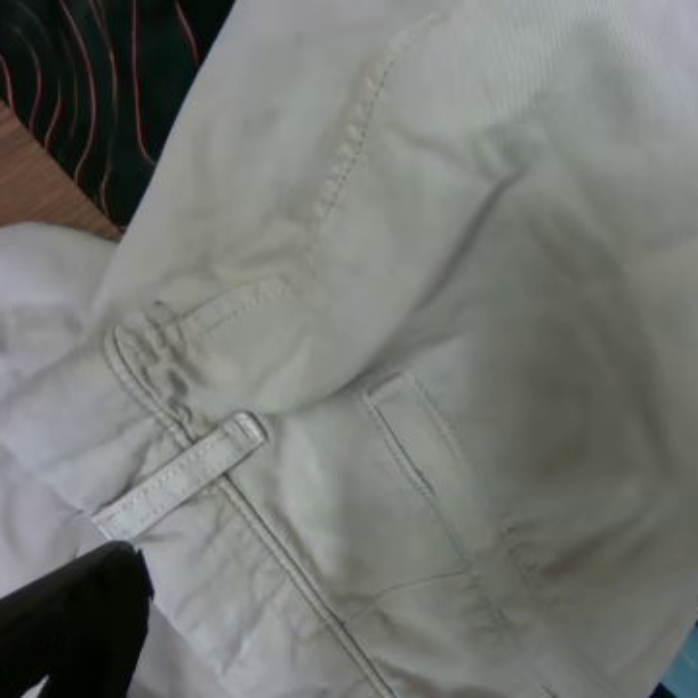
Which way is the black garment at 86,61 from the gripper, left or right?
Hmm, left.
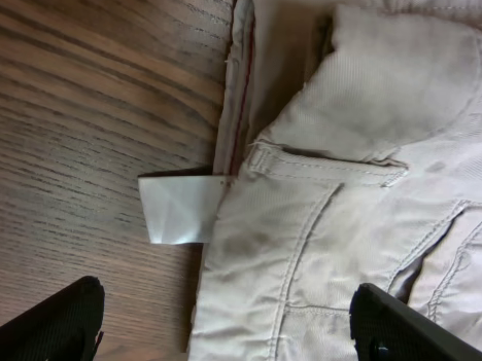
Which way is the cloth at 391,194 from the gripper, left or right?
Hmm, right.
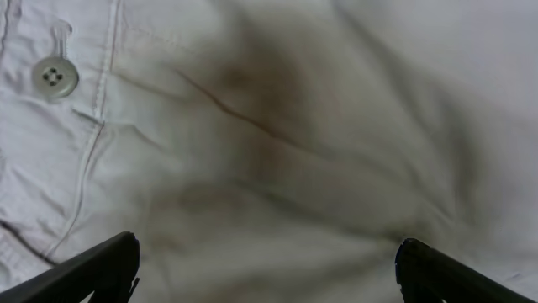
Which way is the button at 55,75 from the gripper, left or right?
Hmm, left.
